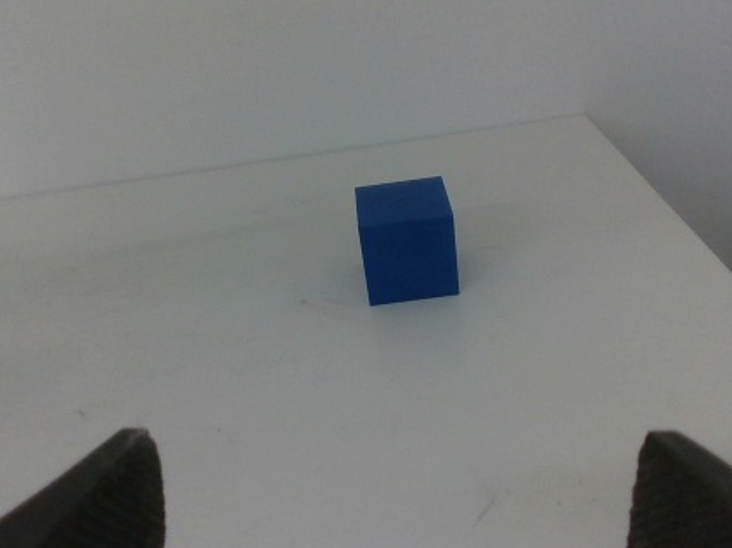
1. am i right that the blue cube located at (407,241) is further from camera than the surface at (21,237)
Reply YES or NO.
NO
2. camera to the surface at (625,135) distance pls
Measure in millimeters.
650 millimeters
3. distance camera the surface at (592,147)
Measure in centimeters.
58.9 centimeters
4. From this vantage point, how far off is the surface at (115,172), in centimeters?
63.8 centimeters
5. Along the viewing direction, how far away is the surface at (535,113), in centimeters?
63.5 centimeters
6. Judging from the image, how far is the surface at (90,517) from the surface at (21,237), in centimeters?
52.3 centimeters
